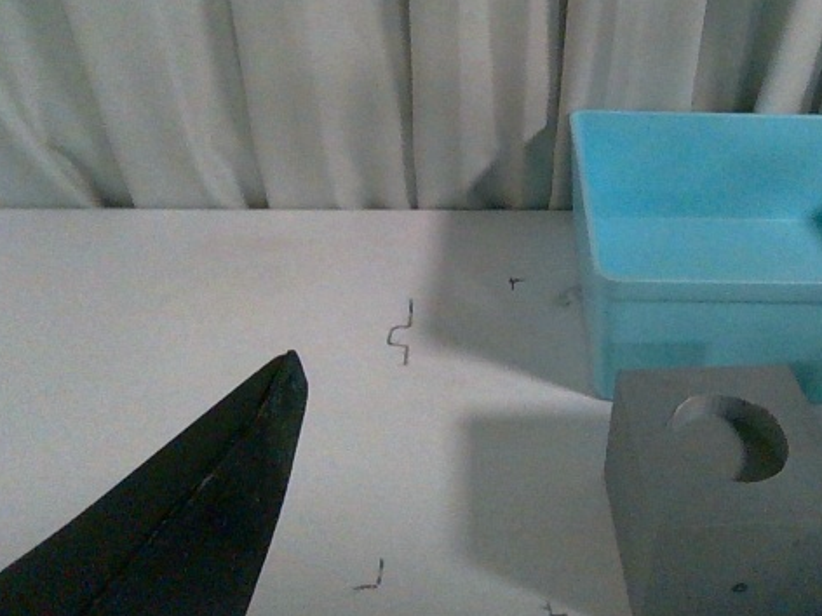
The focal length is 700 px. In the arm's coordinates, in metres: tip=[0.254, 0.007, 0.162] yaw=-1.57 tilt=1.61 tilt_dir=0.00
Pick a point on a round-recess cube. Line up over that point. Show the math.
Round-recess cube: pixel (720, 517)
Spot straight below the gripper: below the image
Error right in the image ≈ 0.077 m
Error up in the image ≈ 0.098 m
Image right, in the arm's axes = (cos(yaw), sin(yaw)) = (cos(-1.57), sin(-1.57)) = (0.001, -1.000)
Image up, in the arm's axes = (-sin(yaw), cos(yaw)) = (1.000, 0.001)
Move = error right × image right + error up × image up = 0.077 × (0.001, -1.000) + 0.098 × (1.000, 0.001) = (0.098, -0.077) m
Target = tip + move = (0.254, 0.007) + (0.098, -0.077) = (0.352, -0.070) m
Distance to move = √(0.098² + (-0.077)²) = 0.125 m
Lined up before moving (within 0.02 m)? 0.125 ≥ 0.02, so no
